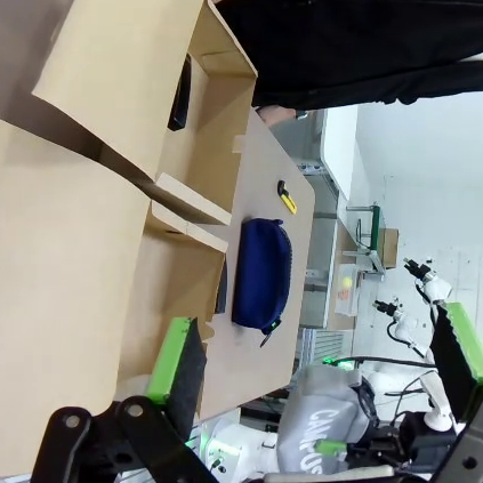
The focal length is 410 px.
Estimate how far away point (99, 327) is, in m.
0.318
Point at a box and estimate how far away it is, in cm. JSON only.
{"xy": [142, 11], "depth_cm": 31.7}
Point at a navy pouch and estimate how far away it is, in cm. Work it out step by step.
Pixel: (266, 251)
Edges: (257, 327), (269, 219)
Span in pixels = √((269 − 257)² + (327 − 219)²) = 109 px
Actual span ≈ 21.3 cm
Depth = focal length × actual span ÷ span in pixels = 410 × 21.3 ÷ 109 = 80.1 cm
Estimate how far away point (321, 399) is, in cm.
43.4
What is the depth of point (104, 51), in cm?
27.7
